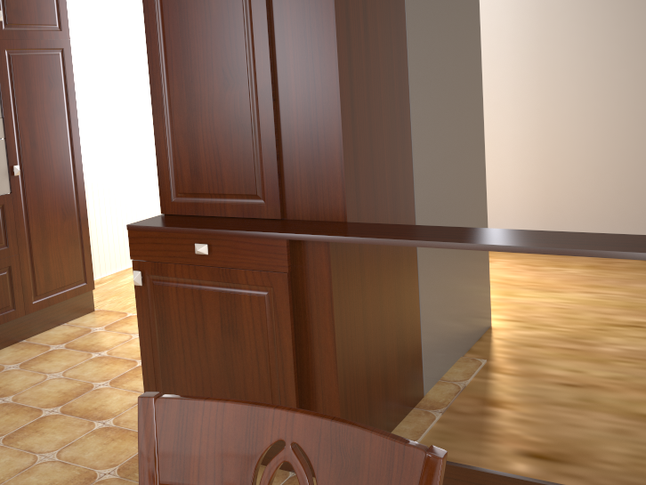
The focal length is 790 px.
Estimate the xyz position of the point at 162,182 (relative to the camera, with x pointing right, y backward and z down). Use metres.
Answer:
(-0.57, -2.75, -0.21)

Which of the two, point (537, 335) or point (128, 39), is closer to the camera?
point (537, 335)

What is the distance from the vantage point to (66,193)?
418cm

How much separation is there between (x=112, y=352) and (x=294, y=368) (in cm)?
162

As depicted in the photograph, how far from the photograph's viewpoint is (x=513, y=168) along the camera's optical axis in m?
5.57

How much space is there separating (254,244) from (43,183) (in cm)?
207

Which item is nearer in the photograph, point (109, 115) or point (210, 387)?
point (210, 387)

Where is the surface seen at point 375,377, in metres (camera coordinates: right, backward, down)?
(0.18, -2.71, 0.45)

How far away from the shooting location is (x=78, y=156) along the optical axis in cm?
424

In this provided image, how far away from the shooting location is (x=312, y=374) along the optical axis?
249cm

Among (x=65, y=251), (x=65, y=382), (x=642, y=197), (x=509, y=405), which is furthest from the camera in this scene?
(x=642, y=197)

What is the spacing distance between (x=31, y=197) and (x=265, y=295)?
2.06m

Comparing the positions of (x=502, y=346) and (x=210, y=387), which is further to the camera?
(x=502, y=346)

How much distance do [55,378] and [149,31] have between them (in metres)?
1.69

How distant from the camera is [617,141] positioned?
522 centimetres

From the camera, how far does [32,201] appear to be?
157 inches

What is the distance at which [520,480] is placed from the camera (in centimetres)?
223

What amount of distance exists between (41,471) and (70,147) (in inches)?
80.0

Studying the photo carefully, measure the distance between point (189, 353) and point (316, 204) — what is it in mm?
660

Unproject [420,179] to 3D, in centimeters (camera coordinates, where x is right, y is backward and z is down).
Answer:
(37, -300, -24)

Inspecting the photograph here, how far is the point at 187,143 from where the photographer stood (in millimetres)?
2662

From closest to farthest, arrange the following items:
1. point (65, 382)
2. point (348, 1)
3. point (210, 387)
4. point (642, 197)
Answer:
point (348, 1)
point (210, 387)
point (65, 382)
point (642, 197)

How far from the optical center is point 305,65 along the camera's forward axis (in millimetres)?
2408
